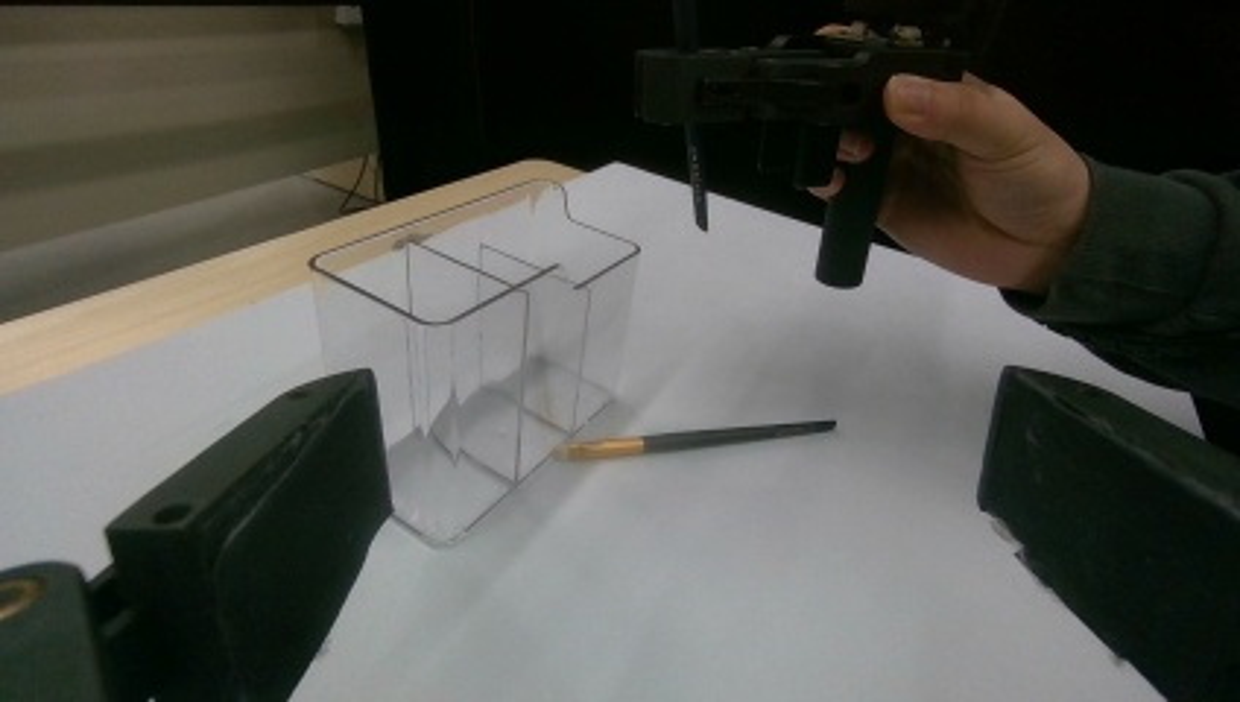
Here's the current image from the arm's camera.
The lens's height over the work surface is 20.2 cm.
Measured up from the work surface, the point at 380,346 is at 8.4 cm.
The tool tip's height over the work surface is 13.6 cm.
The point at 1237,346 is 8.6 cm above the work surface.
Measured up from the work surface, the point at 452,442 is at 5.2 cm.
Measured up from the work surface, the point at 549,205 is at 9.0 cm.
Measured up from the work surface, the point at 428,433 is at 5.7 cm.
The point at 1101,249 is 11.7 cm above the work surface.
